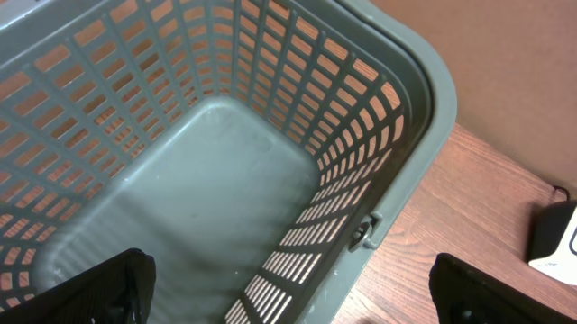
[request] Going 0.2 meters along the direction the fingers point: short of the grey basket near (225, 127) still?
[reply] yes
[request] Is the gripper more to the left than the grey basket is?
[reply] no
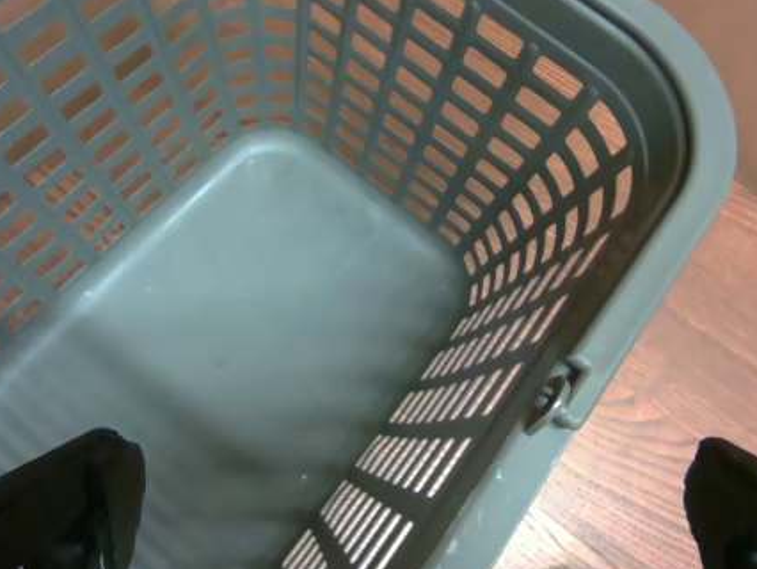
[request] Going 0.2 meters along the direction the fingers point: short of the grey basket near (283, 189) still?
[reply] yes
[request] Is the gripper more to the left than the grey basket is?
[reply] no
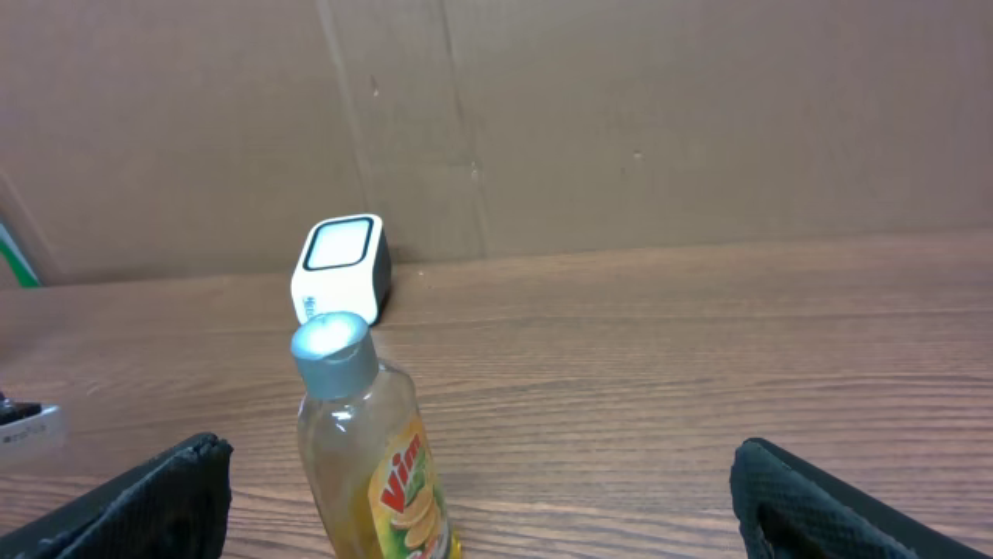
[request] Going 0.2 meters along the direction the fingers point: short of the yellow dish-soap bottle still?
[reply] no
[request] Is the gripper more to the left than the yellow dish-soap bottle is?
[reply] no
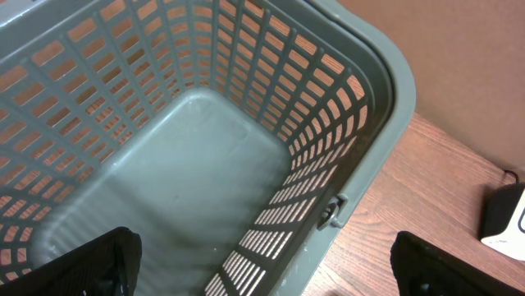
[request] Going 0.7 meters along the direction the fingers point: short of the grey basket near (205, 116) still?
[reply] no
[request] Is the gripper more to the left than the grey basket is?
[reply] no
